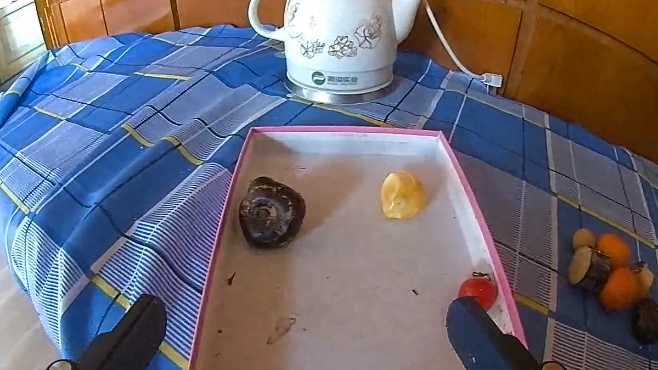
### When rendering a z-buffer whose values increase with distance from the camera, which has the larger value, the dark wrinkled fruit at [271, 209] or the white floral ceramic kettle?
the white floral ceramic kettle

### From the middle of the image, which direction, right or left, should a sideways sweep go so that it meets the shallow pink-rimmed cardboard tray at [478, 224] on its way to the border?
right

